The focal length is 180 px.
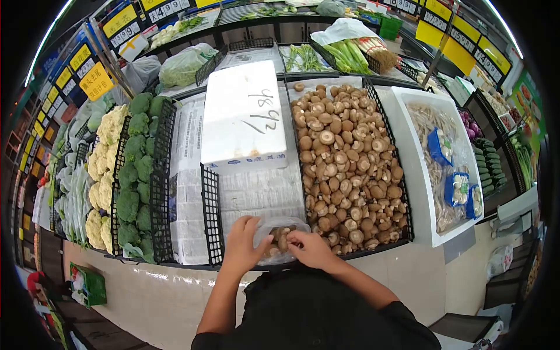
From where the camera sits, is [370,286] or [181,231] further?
[181,231]

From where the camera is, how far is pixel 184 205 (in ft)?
2.021

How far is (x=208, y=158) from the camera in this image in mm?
531

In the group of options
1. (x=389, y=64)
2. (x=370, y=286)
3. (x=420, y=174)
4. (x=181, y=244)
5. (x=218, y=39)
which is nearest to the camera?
(x=370, y=286)

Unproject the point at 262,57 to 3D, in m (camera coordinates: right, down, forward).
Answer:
(-0.111, -0.911, 1.106)

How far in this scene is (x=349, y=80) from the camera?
0.735 meters

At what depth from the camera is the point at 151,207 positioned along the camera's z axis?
1.847 feet

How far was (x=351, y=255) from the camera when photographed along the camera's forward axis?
54.0 centimetres

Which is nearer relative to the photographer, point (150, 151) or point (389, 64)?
point (150, 151)

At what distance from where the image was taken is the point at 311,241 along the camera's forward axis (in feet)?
1.385

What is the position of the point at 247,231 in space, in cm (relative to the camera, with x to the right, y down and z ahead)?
(-6.9, 11.7, 39.4)

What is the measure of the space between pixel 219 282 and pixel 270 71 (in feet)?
2.257

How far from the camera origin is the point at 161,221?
611 mm

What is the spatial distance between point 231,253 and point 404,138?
0.656m

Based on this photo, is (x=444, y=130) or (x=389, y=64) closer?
(x=444, y=130)

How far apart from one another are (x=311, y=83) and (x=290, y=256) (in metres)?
0.761

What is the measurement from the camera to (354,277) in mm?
350

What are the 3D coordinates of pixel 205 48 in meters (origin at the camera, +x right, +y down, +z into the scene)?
(-0.522, -0.948, 0.965)

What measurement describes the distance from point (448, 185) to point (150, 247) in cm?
116.4

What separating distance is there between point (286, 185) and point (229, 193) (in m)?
0.221

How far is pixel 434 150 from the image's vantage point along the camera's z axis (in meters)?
0.442

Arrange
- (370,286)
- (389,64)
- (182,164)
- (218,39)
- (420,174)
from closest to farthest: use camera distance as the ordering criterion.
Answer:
(370,286) < (420,174) < (182,164) < (389,64) < (218,39)

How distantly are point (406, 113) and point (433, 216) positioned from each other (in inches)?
14.58
